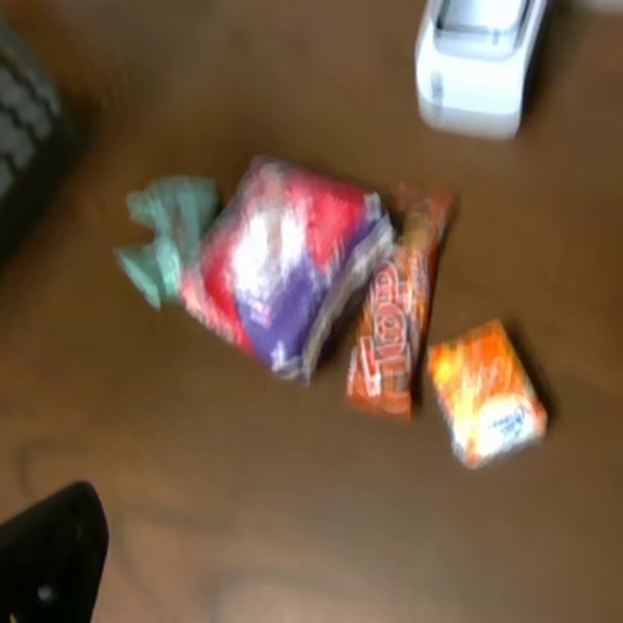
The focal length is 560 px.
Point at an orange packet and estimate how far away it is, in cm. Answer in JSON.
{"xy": [497, 417], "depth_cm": 34.2}
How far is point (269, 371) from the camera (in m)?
0.431
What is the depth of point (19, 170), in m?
0.538
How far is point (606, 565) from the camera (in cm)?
32.5
